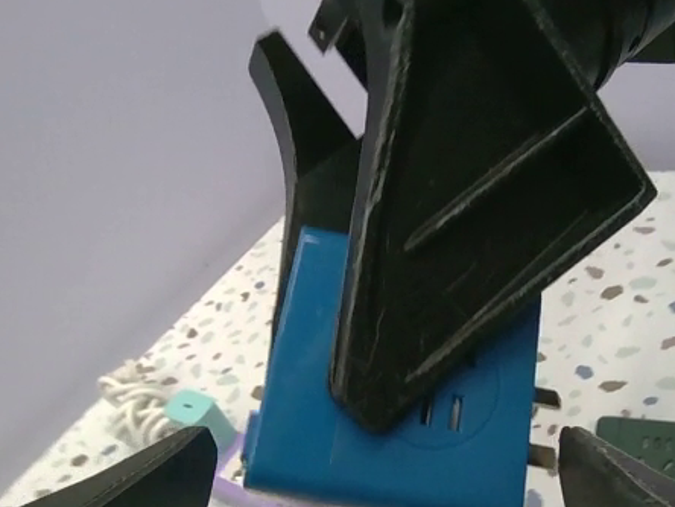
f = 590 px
the blue cube-shaped plastic socket adapter depth (metres)	0.123
the blue cube-shaped plastic socket adapter lateral side	right
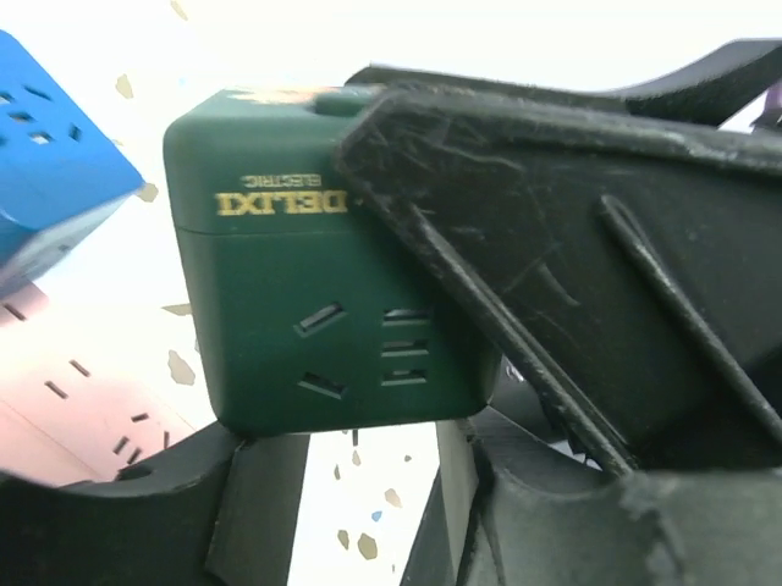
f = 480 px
the blue cube socket depth (metres)	0.133
the blue cube socket lateral side	left
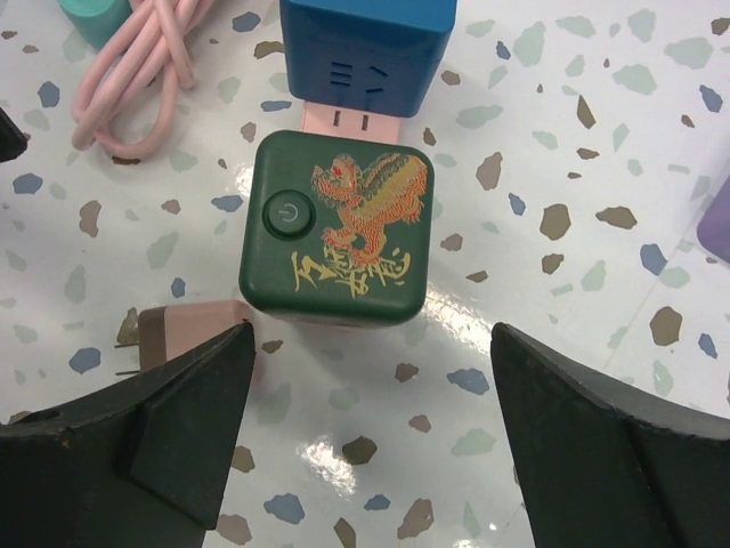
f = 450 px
the dark green cube located at column 338, row 225 depth (metres)	0.133
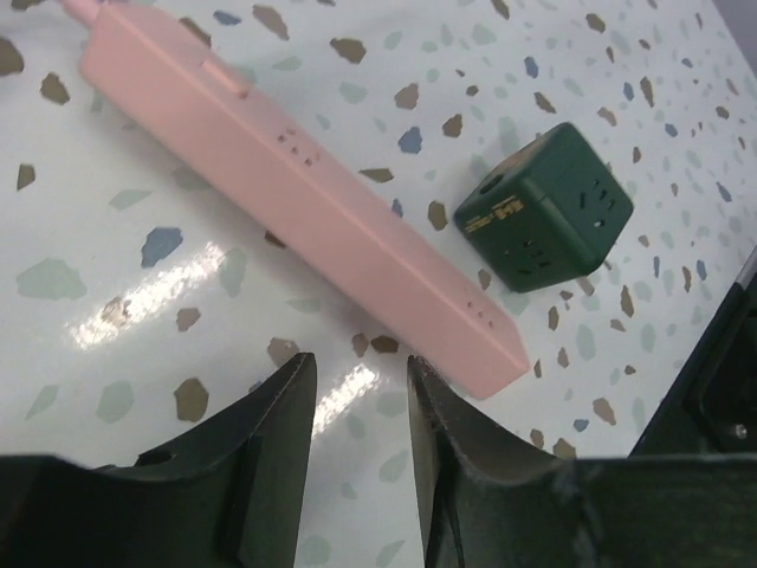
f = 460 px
the dark green cube adapter depth (metres)	0.202
